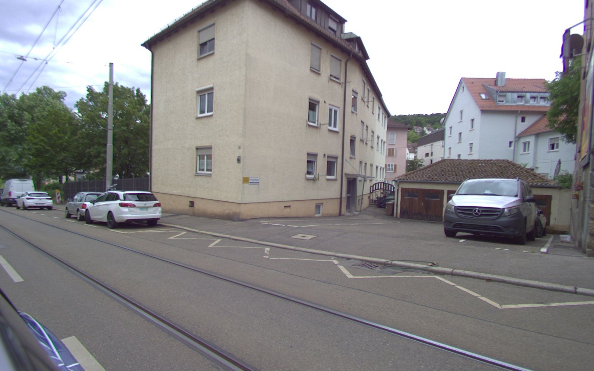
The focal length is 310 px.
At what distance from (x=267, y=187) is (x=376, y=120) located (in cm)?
1828

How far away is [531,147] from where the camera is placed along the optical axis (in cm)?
3278

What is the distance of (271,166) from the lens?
14.2 meters

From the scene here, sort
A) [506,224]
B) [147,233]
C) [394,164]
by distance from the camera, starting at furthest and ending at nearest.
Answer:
[394,164]
[147,233]
[506,224]

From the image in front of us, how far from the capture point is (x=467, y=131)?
125 feet

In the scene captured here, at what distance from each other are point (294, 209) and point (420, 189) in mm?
9316

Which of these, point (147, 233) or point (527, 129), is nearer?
point (147, 233)

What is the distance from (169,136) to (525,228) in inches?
634

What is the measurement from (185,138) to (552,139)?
34502 millimetres

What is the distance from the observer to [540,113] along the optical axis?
34.6m

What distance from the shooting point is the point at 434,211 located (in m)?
19.6

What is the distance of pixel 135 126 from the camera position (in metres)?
34.9

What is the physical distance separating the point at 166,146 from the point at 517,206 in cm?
1601

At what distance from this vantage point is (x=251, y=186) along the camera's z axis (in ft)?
43.8

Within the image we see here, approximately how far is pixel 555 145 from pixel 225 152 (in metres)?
32.9

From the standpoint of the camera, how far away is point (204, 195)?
582 inches

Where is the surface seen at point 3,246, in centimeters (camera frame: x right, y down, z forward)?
(-769, 161, 820)

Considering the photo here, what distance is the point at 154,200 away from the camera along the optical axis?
41.1ft

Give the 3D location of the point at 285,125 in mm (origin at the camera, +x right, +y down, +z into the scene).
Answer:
(-344, -2752, 14808)

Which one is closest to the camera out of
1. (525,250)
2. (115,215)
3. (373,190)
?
(525,250)

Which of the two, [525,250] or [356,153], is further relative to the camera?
[356,153]

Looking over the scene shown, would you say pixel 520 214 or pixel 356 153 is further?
pixel 356 153

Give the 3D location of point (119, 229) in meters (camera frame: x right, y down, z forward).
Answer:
(-6.55, 1.66, 11.67)
